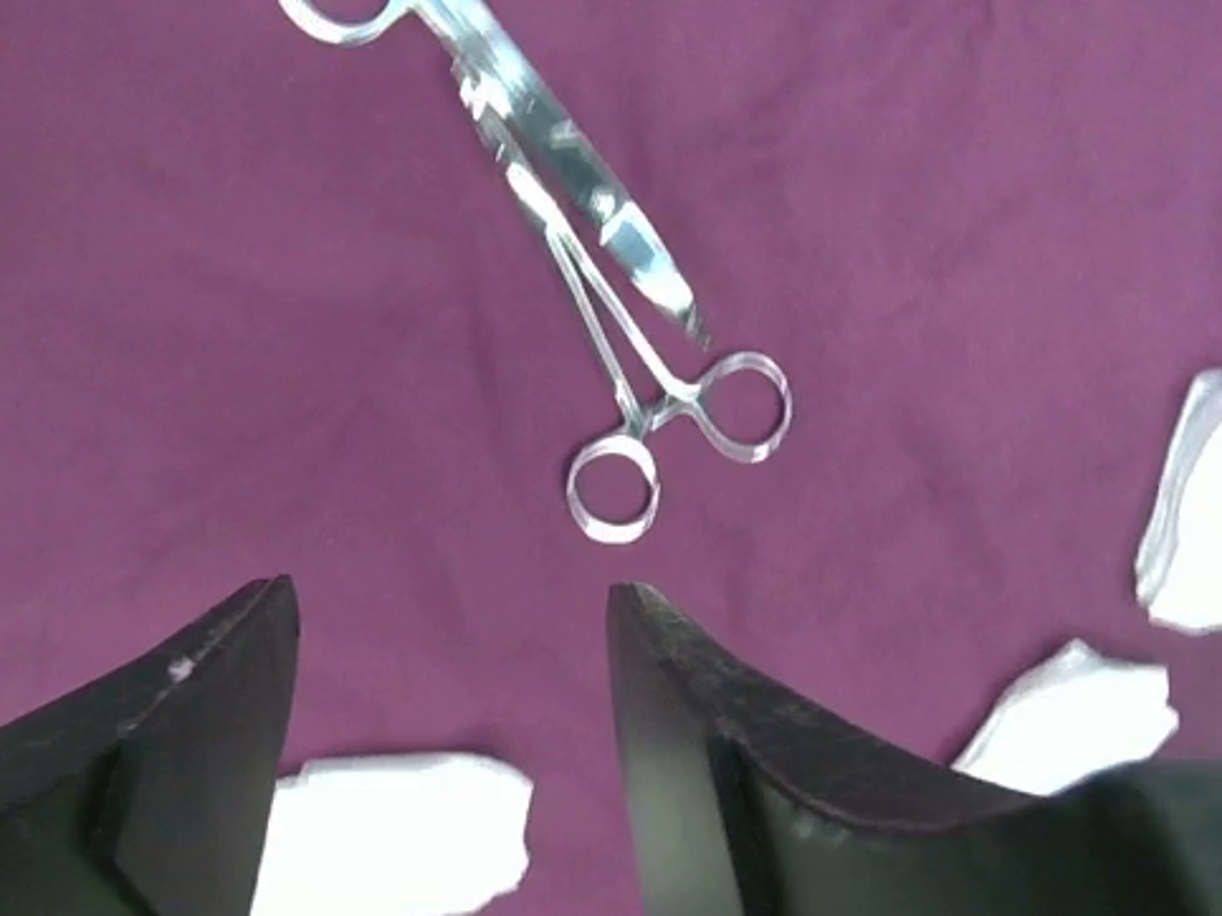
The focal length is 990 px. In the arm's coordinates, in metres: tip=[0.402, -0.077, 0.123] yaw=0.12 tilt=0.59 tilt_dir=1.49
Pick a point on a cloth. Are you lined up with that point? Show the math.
Cloth: pixel (1215, 552)
Going straight down, the gripper lands at: (408, 426)
Gap right in the picture ≈ 0.225 m
Gap up in the picture ≈ -0.041 m
Picture right, in the arm's axes = (cos(yaw), sin(yaw)) = (cos(0.12), sin(0.12)) = (0.993, 0.120)
Picture up, in the arm's axes = (-sin(yaw), cos(yaw)) = (-0.120, 0.993)
Move = gap right · picture right + gap up · picture up = 0.225 · (0.993, 0.120) + (-0.041) · (-0.120, 0.993) = (0.228, -0.014) m
Goal = tip + move = (0.402, -0.077) + (0.228, -0.014) = (0.630, -0.091) m
Length of the move = √(0.228² + (-0.014)²) = 0.228 m
Lined up (within 0.02 m)? 0.228 ≥ 0.02, so no
